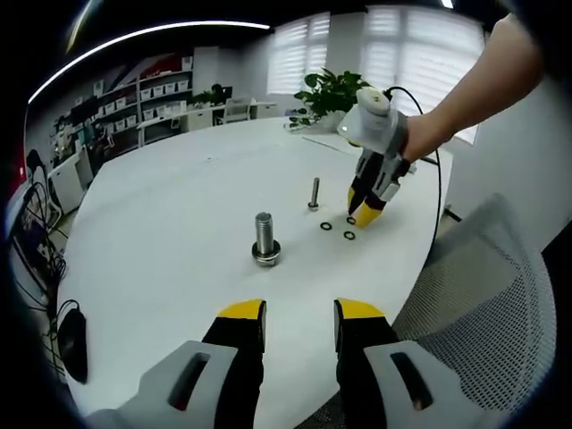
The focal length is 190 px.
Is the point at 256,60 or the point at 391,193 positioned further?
the point at 256,60

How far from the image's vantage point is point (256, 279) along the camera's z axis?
0.21 m

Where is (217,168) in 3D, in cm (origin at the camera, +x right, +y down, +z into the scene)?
(-21.0, -13.2, 46.2)

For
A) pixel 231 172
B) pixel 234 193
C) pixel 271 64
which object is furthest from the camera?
pixel 271 64

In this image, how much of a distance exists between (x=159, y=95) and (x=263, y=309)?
575.9 cm

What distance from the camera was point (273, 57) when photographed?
10.578 ft

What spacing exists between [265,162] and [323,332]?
45.1 centimetres

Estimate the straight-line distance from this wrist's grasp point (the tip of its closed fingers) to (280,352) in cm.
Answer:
8.2

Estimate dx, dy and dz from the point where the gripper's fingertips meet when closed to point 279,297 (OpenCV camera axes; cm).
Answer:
(-1.7, 3.8, 7.4)

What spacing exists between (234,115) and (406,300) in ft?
10.20

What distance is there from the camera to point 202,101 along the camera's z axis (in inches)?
101.93

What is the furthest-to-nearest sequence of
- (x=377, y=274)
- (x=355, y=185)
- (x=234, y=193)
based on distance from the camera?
1. (x=234, y=193)
2. (x=355, y=185)
3. (x=377, y=274)

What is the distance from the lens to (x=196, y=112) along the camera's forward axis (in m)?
2.17

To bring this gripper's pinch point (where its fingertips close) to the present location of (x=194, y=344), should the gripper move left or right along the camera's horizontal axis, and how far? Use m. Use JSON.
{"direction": "left", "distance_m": 0.039}

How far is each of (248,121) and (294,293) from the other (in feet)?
3.78

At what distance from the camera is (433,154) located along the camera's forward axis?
951 mm

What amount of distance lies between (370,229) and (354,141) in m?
0.16

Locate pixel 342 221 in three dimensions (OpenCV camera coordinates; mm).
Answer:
(79, 5, 318)

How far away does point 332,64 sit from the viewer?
7.709 ft

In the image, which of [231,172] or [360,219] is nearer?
[360,219]

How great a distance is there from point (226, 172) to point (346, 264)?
358mm

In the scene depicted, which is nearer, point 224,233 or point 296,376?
point 296,376

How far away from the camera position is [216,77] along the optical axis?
3897 millimetres

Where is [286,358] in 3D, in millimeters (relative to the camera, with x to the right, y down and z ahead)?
(-9, 133, 142)

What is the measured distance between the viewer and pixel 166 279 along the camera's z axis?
0.19 metres

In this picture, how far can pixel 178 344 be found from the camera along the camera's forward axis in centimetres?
13.3

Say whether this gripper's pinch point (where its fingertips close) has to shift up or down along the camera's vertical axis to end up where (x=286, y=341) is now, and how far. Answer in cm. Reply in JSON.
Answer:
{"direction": "down", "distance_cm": 7.1}
